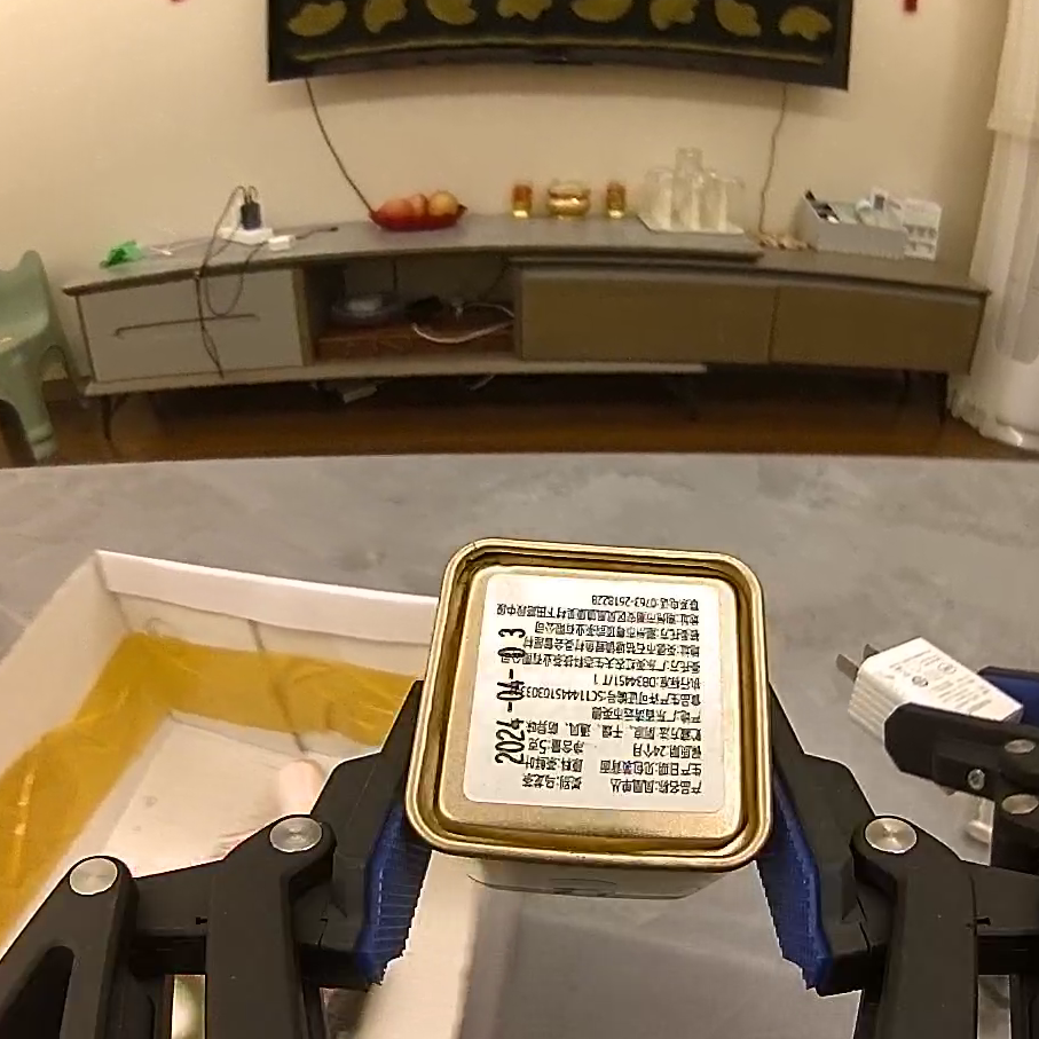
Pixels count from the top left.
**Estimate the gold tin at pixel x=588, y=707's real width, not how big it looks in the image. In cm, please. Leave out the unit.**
4.6

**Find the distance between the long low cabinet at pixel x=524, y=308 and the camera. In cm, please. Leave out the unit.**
147.5

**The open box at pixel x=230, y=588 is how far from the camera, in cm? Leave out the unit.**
27.7

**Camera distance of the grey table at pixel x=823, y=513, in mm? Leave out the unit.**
556

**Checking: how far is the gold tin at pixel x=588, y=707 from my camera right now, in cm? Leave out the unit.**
9.1

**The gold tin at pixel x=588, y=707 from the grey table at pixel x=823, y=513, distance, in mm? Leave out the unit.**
505

